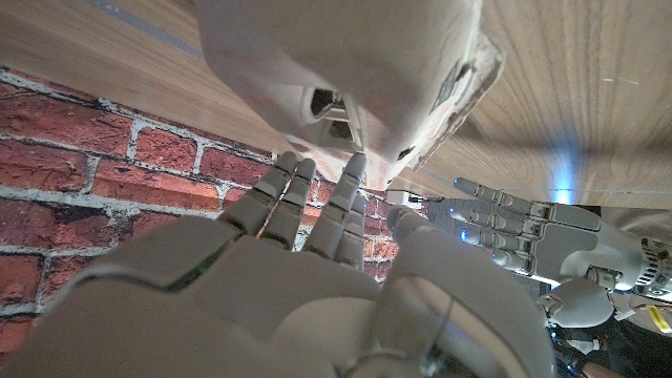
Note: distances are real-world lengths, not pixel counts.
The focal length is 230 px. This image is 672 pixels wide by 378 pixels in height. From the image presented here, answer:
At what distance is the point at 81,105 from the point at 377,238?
77.5 centimetres

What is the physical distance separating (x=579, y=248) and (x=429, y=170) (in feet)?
0.869

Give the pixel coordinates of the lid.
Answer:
(347, 72)

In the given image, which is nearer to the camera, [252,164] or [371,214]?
[252,164]

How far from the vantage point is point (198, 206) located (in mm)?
450

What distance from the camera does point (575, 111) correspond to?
0.679 feet

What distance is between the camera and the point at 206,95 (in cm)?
28.6

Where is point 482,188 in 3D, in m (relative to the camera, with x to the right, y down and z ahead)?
(0.172, -0.010, 0.282)

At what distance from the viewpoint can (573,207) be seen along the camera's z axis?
26.9 cm

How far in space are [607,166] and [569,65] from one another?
0.932 ft

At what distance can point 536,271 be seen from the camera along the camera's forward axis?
270mm

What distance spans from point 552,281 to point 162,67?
0.474 metres

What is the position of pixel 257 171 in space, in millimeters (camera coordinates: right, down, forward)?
(-184, -53, 520)

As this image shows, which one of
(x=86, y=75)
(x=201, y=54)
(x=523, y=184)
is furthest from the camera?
(x=523, y=184)

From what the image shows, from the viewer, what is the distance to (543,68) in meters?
0.161

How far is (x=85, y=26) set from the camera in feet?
0.631

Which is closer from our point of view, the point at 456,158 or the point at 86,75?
the point at 86,75

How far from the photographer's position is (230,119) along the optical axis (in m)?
0.356
